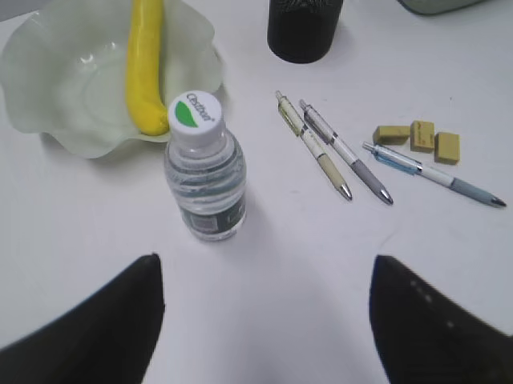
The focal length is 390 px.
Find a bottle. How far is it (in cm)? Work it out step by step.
Pixel: (203, 162)
Edges: (166, 175), (243, 156)
Span in the image = √((243 - 166)² + (175 - 156)²) = 79 px
True span ≈ 5.4 cm
Distance = focal length · true span / span in the image = 390 · 5.4 / 79 = 26.7 cm
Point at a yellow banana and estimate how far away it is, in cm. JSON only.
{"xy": [147, 110], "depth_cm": 37.5}
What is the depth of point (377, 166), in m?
0.41
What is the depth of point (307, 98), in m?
0.44
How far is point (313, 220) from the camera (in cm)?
37.9
